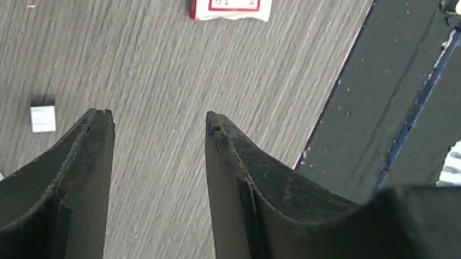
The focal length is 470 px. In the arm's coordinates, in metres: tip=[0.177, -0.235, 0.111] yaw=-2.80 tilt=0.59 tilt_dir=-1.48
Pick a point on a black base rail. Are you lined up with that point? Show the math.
Black base rail: pixel (420, 35)
Spot straight below the gripper: (126, 40)
Offset right in the image ≈ 0.171 m
Offset up in the image ≈ -0.005 m
Image right, in the arm's axes = (cos(yaw), sin(yaw)) = (cos(-2.80), sin(-2.80)) = (-0.942, -0.335)
Image up, in the arm's axes = (-sin(yaw), cos(yaw)) = (0.335, -0.942)
Move = offset right × image right + offset up × image up = 0.171 × (-0.942, -0.335) + (-0.005) × (0.335, -0.942) = (-0.163, -0.053) m
New position = tip + move = (0.177, -0.235) + (-0.163, -0.053) = (0.014, -0.288) m
Distance to move = √((-0.163)² + (-0.053)²) = 0.171 m
Lined up (within 0.02 m)? 0.171 ≥ 0.02, so no
